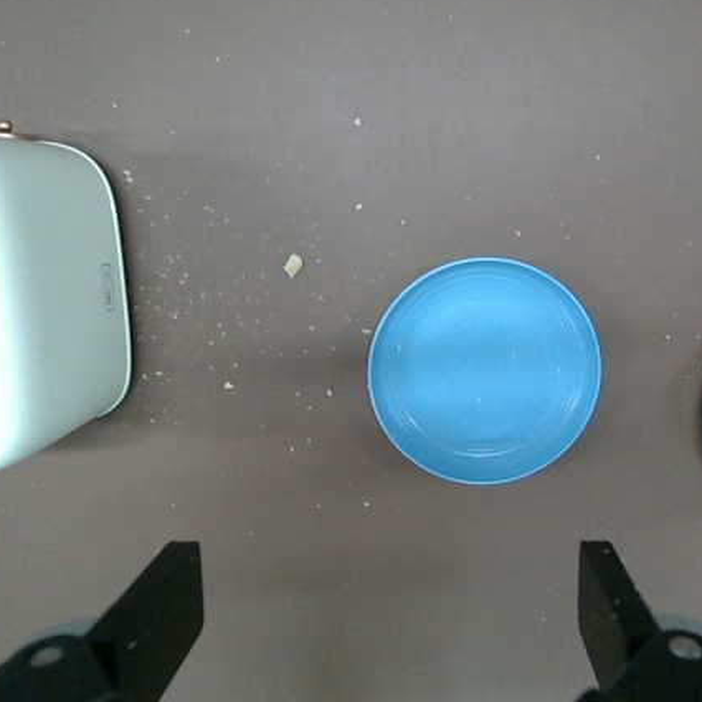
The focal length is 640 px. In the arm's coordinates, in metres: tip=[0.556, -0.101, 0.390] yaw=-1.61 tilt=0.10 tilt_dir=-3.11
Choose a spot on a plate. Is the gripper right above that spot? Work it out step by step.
Plate: at (484, 354)
Spot straight below the gripper: (418, 302)
Offset right in the picture ~ 0.057 m
Offset up in the picture ~ -0.048 m
Picture right, in the arm's axes = (cos(yaw), sin(yaw)) = (cos(-1.61), sin(-1.61)) = (-0.039, -0.999)
Picture up, in the arm's axes = (-sin(yaw), cos(yaw)) = (0.999, -0.039)
Move = offset right * picture right + offset up * picture up = 0.057 * (-0.039, -0.999) + (-0.048) * (0.999, -0.039) = (-0.050, -0.055) m
Goal = tip + move = (0.556, -0.101) + (-0.050, -0.055) = (0.506, -0.156) m
Distance to move = sqrt((-0.050)**2 + (-0.055)**2) = 0.074 m
Lined up (within 0.02 m)? 0.074 >= 0.02, so no
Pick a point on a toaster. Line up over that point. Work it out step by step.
Toaster: at (15, 321)
Spot straight below the gripper: (418, 302)
Offset right in the picture ~ -0.247 m
Offset up in the picture ~ 0.018 m, after correcting for the viewing angle (in raw pixels, the point is below the landing spot)
Picture right, in the arm's axes = (cos(yaw), sin(yaw)) = (cos(-1.61), sin(-1.61)) = (-0.039, -0.999)
Picture up, in the arm's axes = (-sin(yaw), cos(yaw)) = (0.999, -0.039)
Move = offset right * picture right + offset up * picture up = -0.247 * (-0.039, -0.999) + 0.018 * (0.999, -0.039) = (0.028, 0.246) m
Goal = tip + move = (0.556, -0.101) + (0.028, 0.246) = (0.584, 0.145) m
Distance to move = sqrt(0.028**2 + 0.246**2) = 0.248 m
Lined up already (within 0.02 m)? 0.248 >= 0.02, so no
